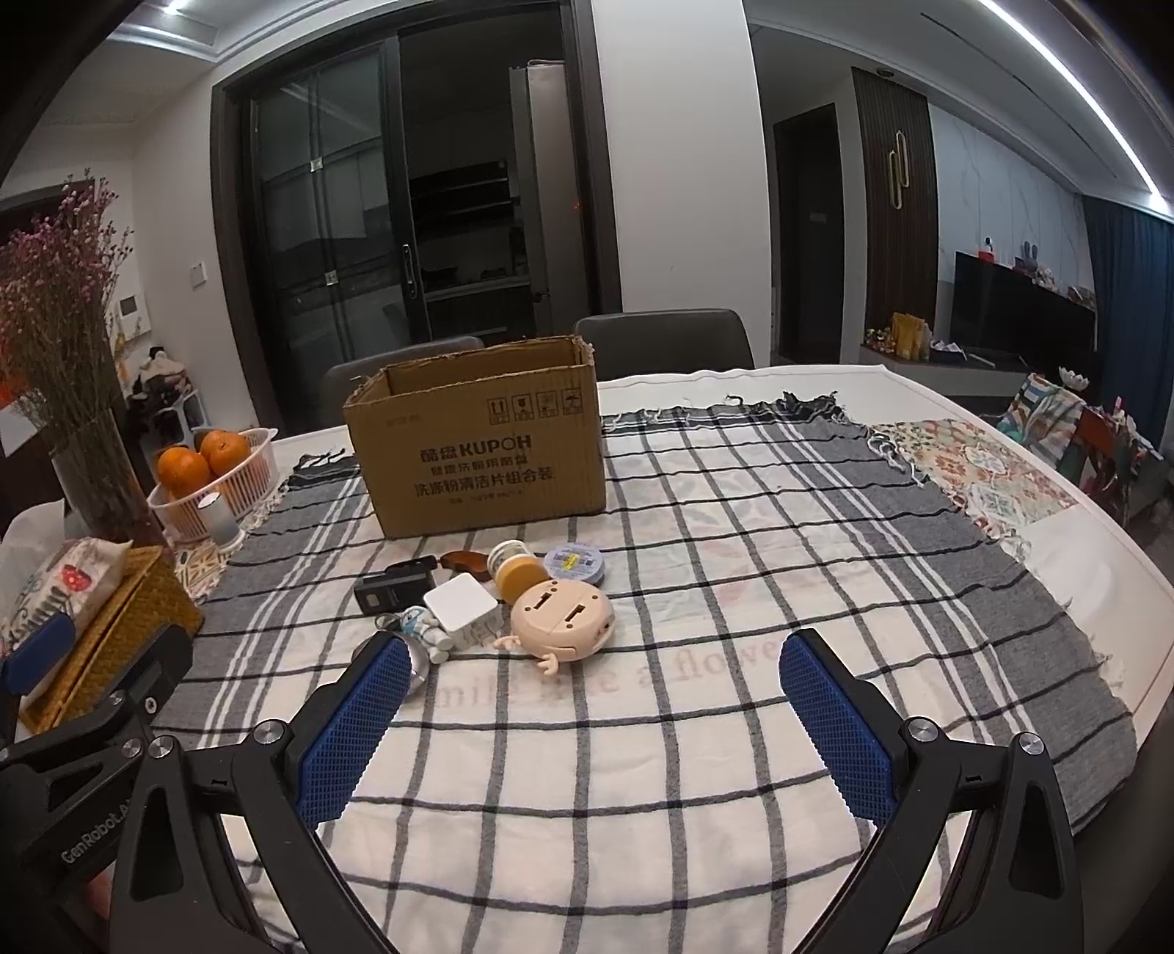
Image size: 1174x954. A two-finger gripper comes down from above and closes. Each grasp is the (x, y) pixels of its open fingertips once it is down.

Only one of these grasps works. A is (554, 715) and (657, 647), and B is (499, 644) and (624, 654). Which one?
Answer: B

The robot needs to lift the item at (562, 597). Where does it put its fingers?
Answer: [[507, 628], [624, 649]]

